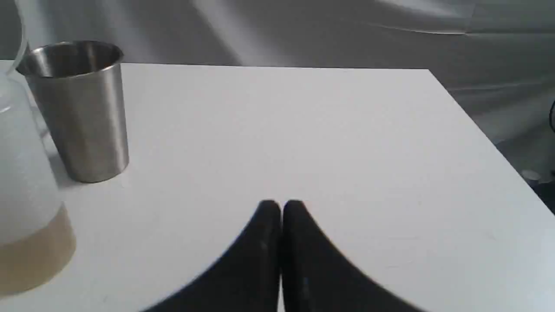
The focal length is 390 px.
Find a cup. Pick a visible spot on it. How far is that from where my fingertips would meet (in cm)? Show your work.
Where the fingertips would meet: pixel (285, 231), depth ~ 12.1 cm
Cup: pixel (80, 110), depth ~ 35.4 cm
Ahead = object depth - fingertip depth = 35.4 - 12.1 = 23.3 cm
Right of the fingertips ~ -18.2 cm
Down from the fingertips ~ -5.9 cm
Distance = sqrt(ahead**2 + right**2 + down**2) = sqrt(23.3**2 + (-18.2)**2 + (-5.9)**2) = 30.1 cm
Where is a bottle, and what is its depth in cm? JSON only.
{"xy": [25, 195], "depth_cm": 26.6}
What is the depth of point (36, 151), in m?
0.27
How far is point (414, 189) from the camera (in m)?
0.44
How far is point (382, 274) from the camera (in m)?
0.33
